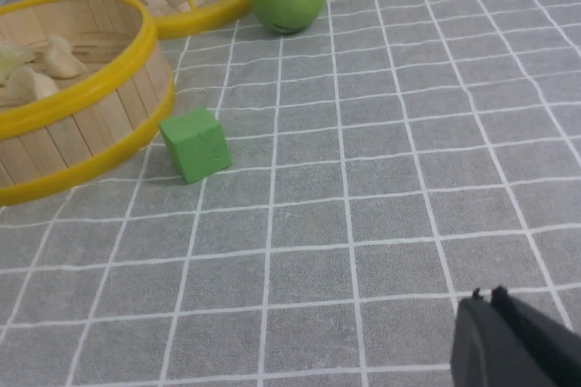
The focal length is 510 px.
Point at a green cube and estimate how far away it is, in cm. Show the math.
Location: (196, 144)
Edge pixels: (184, 113), (210, 175)
Size in pixels = sqrt((210 - 184)^2 + (175 - 113)^2) = 67 px
Real size ≈ 4.6 cm
Distance = focal length * real size / size in pixels = 510 * 4.6 / 67 = 35.0 cm
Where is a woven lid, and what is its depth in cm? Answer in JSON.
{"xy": [197, 22], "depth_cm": 54.2}
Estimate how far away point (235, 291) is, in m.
0.282
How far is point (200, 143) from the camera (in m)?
0.341
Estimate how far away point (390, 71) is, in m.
0.433
